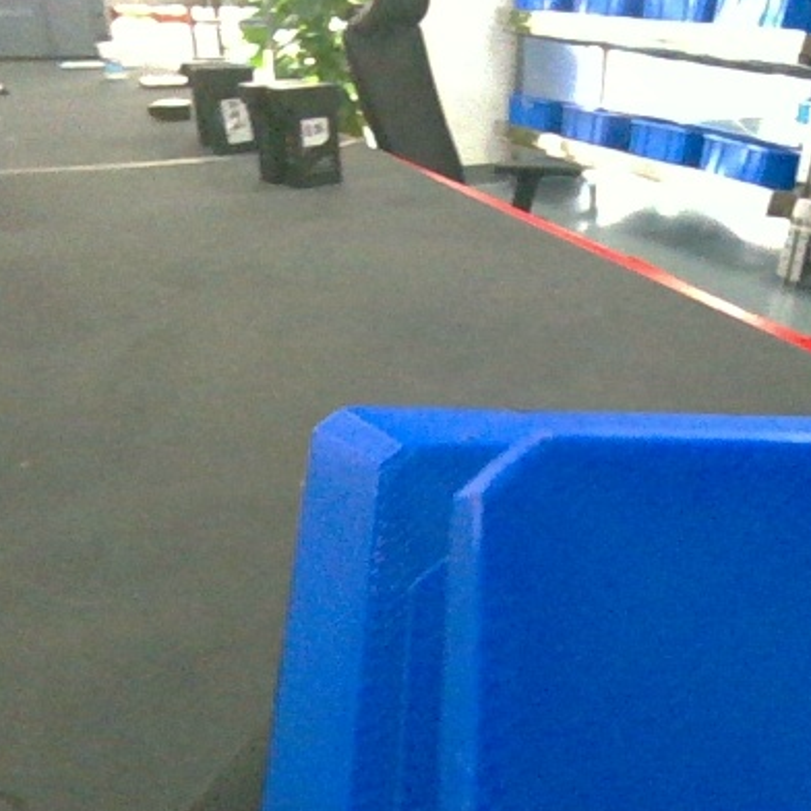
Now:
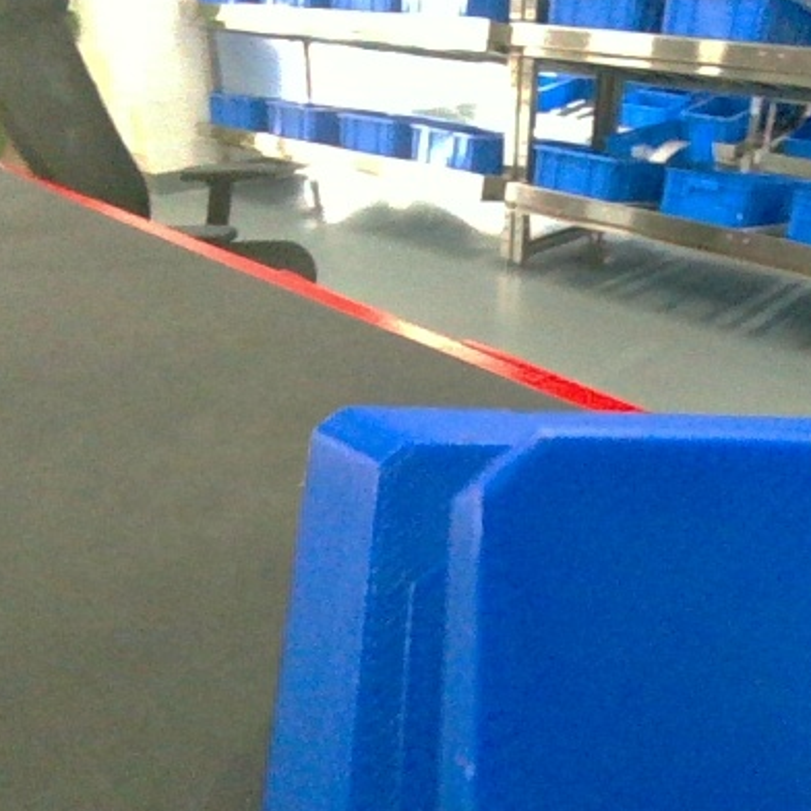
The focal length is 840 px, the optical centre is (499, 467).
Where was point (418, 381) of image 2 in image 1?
[773, 366]
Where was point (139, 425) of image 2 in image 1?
[532, 371]
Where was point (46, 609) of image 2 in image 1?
hidden
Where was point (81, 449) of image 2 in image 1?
[489, 384]
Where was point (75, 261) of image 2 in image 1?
[450, 232]
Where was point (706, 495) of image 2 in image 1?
on the gripper
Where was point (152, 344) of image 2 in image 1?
[528, 307]
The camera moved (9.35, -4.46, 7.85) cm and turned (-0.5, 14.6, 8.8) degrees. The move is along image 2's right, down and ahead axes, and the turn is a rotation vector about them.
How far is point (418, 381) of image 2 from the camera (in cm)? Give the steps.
Match in image 1: (773, 366)
Lens distortion: small
Without the rotation = (773, 366) rotated by (0.5, -14.6, -8.8) degrees = (533, 340)
Shift in x = 533 - 418 = 115 px
Pixels from centre = 533 - 499 = 34 px
Depth = (focal length * move right - pixels from centre * move ahead) / shift = (840 * 9.35 - 34 * 7.85) / 115 = (7854 - 266.9) / 115 = 7587.1 / 115 = 66.0 cm
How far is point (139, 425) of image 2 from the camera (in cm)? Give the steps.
Match in image 1: (532, 371)
Lens distortion: small
Without the rotation = (532, 371) rotated by (0.5, -14.6, -8.8) degrees = (300, 374)
Shift in x = 300 - 139 = 161 px
Pixels from centre = 300 - 499 = -199 px
Depth = (focal length * move right - pixels from centre * move ahead) / shift = (840 * 9.35 - (-199) * 7.85) / 161 = (7854 - (-1562.15)) / 161 = 9416.15 / 161 = 58.5 cm
